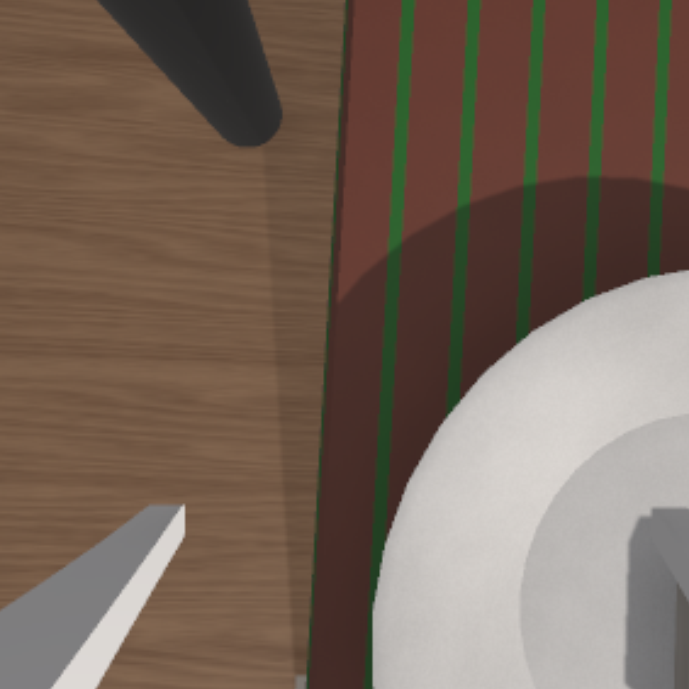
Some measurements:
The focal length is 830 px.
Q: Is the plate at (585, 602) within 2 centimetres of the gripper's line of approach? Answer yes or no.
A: no
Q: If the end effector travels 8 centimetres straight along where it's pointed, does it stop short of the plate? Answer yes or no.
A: no
